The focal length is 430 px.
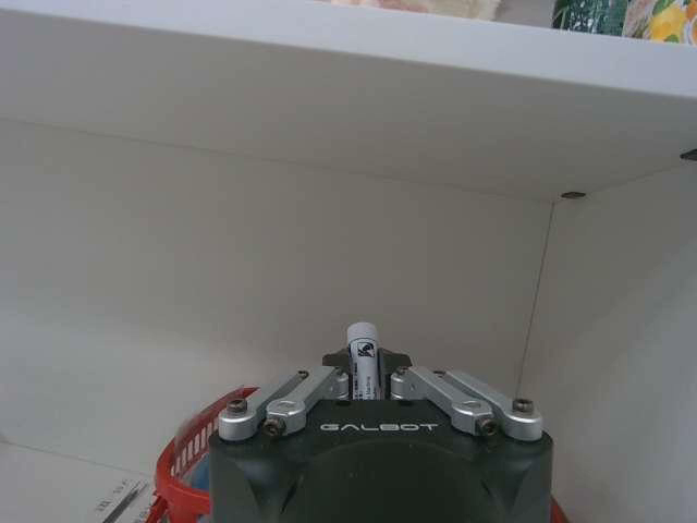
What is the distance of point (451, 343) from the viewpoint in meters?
0.39

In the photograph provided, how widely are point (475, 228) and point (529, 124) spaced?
7.61 inches

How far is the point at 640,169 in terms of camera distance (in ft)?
0.76

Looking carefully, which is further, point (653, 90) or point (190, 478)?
point (190, 478)

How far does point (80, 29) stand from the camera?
0.17 metres

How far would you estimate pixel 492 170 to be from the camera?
29.5 centimetres

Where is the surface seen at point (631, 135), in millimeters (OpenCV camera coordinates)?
(127, -57, 187)

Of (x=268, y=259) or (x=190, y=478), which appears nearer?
(x=190, y=478)

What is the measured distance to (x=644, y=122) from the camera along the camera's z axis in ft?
0.56

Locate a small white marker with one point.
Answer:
(362, 351)

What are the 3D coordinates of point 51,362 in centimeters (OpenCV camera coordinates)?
(-29.6, 9.9, 42.7)

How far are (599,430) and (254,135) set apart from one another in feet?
0.96

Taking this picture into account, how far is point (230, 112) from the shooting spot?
0.853 ft

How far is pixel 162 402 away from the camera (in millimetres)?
417

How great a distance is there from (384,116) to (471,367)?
0.26m

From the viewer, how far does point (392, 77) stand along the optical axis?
17.0 cm

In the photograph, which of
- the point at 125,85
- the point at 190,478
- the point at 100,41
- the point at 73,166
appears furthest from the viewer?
the point at 73,166

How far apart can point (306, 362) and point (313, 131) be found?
0.22 metres
